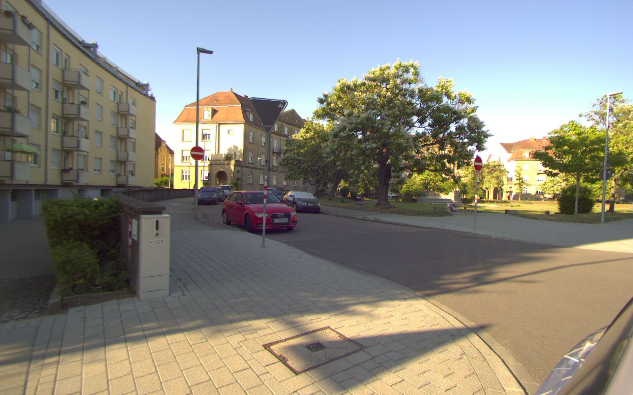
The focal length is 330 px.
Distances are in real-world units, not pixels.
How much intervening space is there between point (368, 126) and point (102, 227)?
15791 mm

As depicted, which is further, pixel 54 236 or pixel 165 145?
pixel 165 145

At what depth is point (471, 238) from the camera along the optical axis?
10.3 metres

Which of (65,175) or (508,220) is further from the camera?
(65,175)

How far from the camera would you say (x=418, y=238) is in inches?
387

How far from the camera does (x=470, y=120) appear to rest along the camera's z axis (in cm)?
2033

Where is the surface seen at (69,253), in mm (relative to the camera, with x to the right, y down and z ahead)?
(-3024, 713, 4072)

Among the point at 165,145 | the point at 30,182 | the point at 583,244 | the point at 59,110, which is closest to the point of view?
the point at 583,244

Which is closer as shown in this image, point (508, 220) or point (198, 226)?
point (198, 226)

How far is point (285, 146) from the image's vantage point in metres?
43.9

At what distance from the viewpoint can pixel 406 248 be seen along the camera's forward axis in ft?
27.5

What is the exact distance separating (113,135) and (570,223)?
43.0m

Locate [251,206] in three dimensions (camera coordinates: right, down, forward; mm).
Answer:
(-2123, 420, 11347)

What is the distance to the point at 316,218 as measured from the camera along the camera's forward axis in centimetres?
1624

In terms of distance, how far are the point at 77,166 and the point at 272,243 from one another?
3146 cm

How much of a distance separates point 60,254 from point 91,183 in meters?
35.6

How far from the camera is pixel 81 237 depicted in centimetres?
507

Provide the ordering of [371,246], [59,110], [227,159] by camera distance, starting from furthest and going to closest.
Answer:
[227,159] → [59,110] → [371,246]

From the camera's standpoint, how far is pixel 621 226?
15.5 meters

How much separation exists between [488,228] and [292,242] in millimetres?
8536

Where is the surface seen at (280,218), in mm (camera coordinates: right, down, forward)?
(-1080, 788, 10964)

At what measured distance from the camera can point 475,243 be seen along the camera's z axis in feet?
30.8

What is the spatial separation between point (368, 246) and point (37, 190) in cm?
2777
